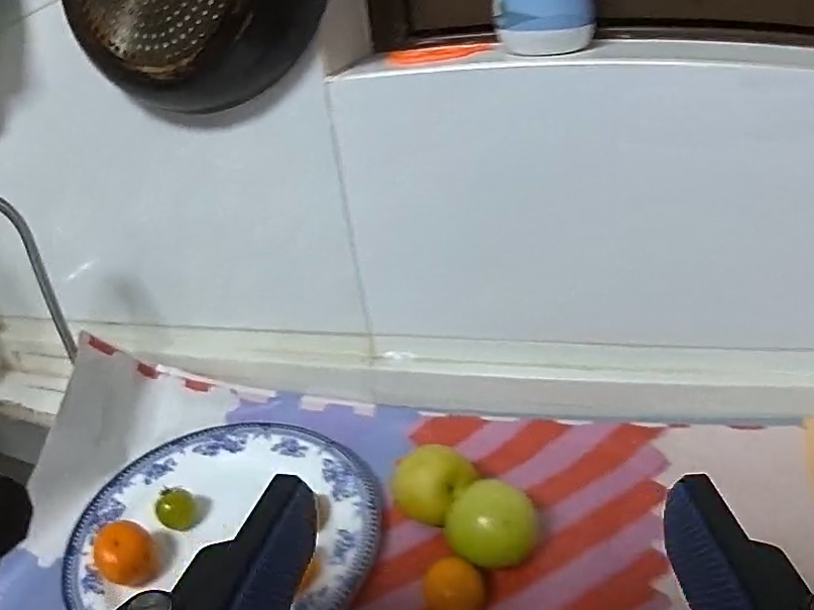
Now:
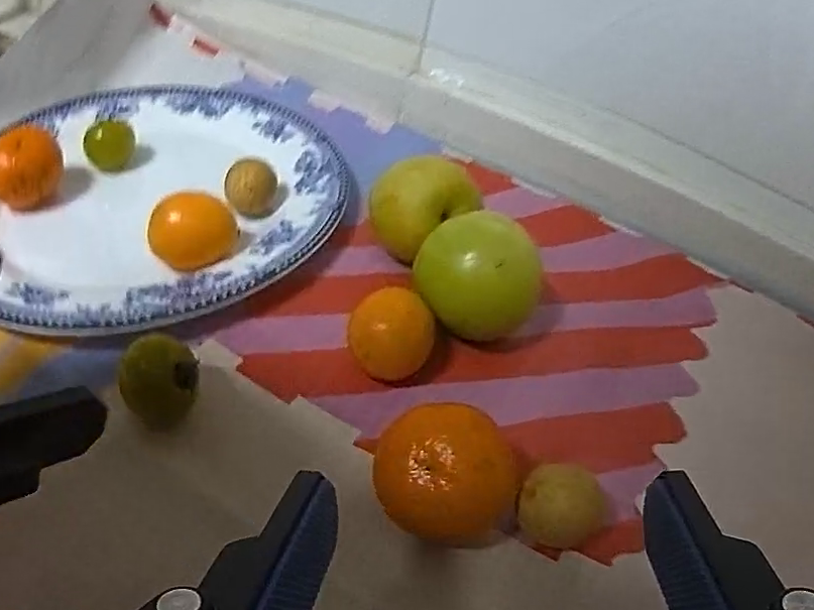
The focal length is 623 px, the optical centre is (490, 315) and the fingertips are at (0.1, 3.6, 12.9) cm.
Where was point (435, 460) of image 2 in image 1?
out of view
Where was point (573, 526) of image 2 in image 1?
out of view
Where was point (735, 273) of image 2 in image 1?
[671, 418]
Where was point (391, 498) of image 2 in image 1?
out of view
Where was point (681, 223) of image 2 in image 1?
[617, 400]
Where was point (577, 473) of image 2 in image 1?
out of view
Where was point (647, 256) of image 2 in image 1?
[601, 436]
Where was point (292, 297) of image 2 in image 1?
[373, 582]
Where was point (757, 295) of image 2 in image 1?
[693, 427]
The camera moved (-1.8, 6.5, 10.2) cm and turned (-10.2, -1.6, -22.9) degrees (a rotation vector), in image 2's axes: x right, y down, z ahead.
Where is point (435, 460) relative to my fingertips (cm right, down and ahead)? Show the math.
In image 1: out of view, so can't triangulate
Depth by eye ≈ 16.5 cm
Right of the camera = (x − centre x) × depth / focal length = (435 − 490) × 16.5 / 623 = -1.5 cm
Down from the camera = (y − centre y) × depth / focal length = (460 − 315) × 16.5 / 623 = 3.8 cm
From the fingertips = (right, down, depth) − fingertips = (-1.5, 3.8, 16.5) − (0.1, 3.6, 12.9) = (-1.6, 0.2, 3.6) cm
Between the fingers? no
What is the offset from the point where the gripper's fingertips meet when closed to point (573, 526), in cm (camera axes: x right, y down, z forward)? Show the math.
In image 1: out of view, so can't triangulate
Depth by eye ≈ 17.3 cm
Right of the camera ≈ 2.4 cm
Down from the camera ≈ 6.2 cm
From the fingertips = (right, down, depth) − fingertips = (2.4, 6.2, 17.3) − (0.1, 3.6, 12.9) = (2.3, 2.6, 4.4) cm
Between the fingers? no
